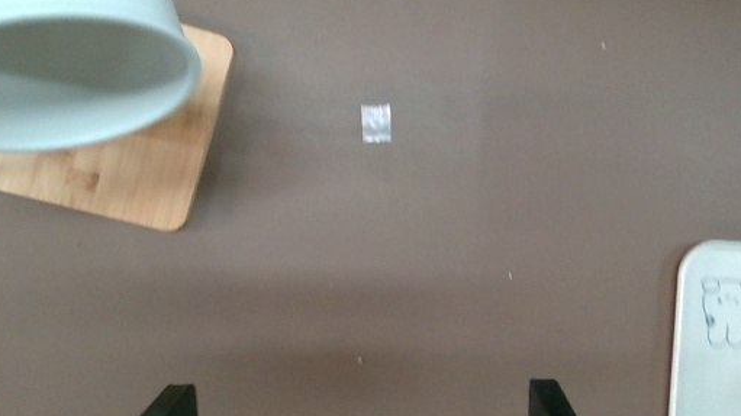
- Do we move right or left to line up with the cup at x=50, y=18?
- left
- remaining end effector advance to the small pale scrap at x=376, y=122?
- about 31.1 cm
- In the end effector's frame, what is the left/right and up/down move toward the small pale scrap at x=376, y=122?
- left by 1.2 cm, up by 8.5 cm
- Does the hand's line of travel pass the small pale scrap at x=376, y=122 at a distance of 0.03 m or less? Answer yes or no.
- no
